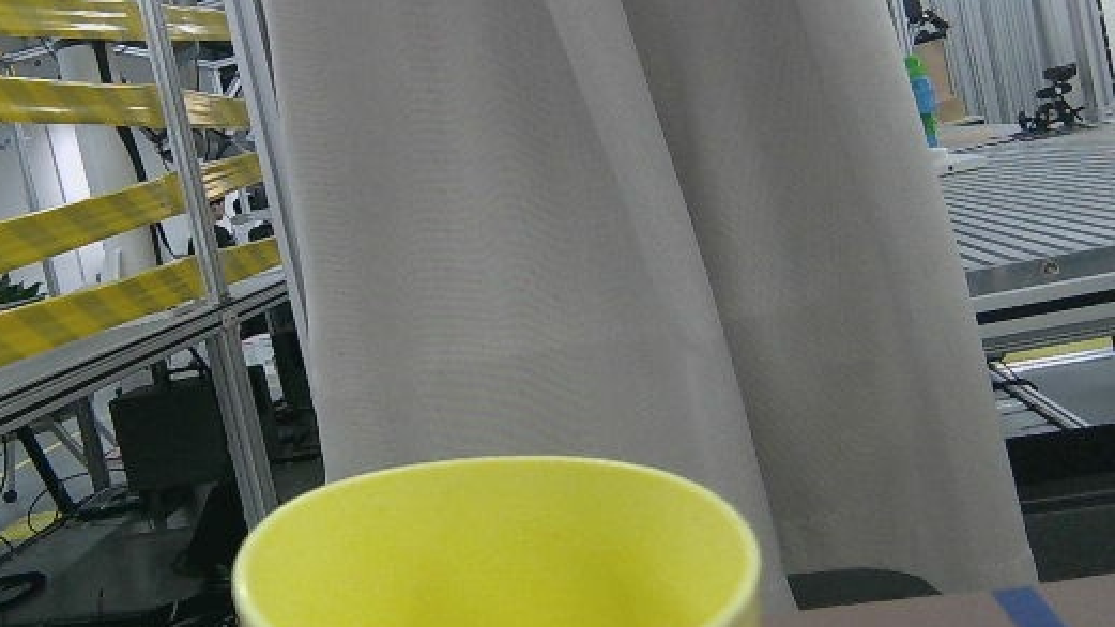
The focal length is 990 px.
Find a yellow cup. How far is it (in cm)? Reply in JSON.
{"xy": [531, 602], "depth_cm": 16.9}
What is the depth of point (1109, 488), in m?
1.008
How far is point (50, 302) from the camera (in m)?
1.648
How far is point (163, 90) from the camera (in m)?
2.092
